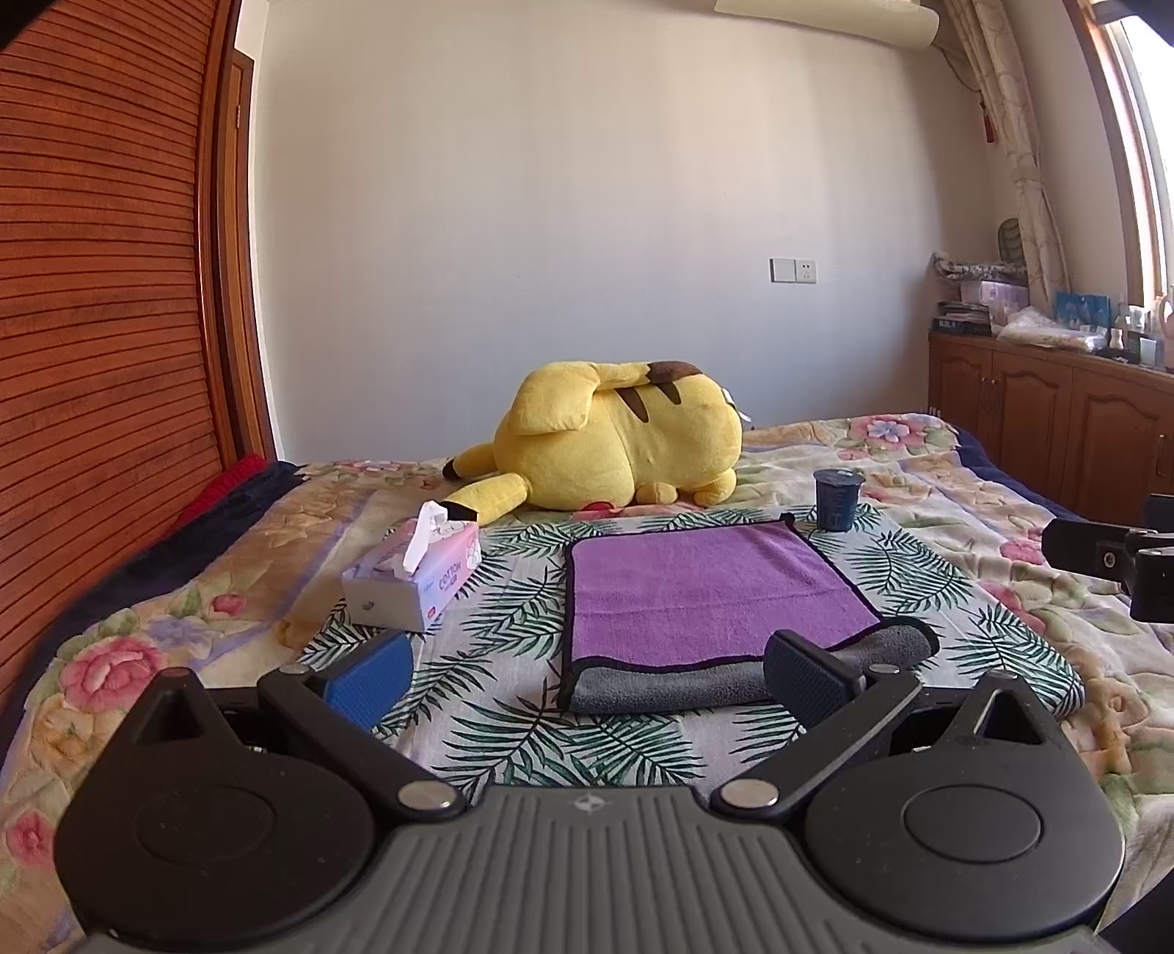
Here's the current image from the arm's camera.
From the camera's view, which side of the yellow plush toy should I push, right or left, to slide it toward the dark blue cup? left
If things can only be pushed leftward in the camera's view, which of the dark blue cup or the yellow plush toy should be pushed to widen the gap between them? the yellow plush toy
